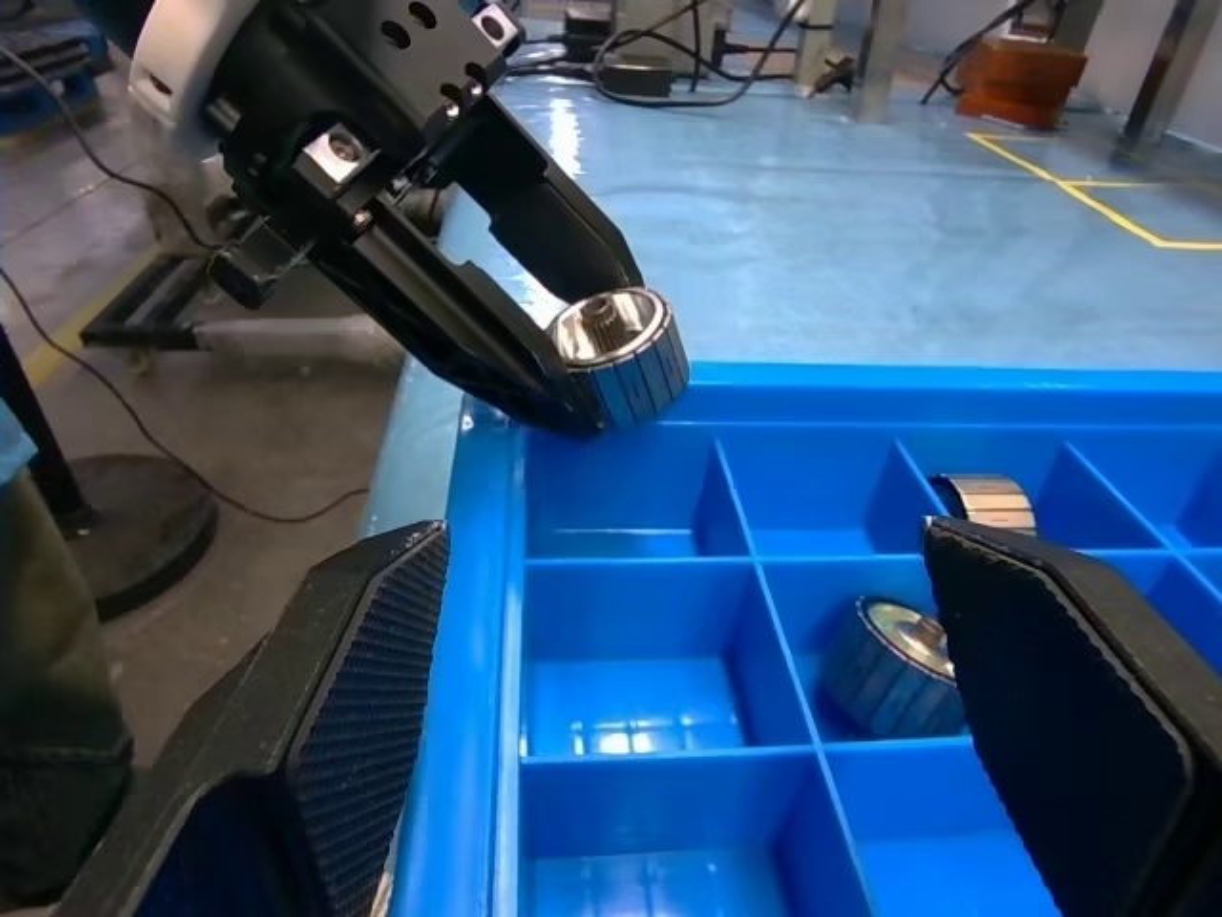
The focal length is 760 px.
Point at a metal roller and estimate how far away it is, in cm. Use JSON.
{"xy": [634, 354], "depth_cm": 18.1}
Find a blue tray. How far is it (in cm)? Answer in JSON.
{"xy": [728, 803], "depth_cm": 15.0}
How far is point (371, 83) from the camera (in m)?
0.154
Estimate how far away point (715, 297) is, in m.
0.409
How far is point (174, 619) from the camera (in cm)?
98.4
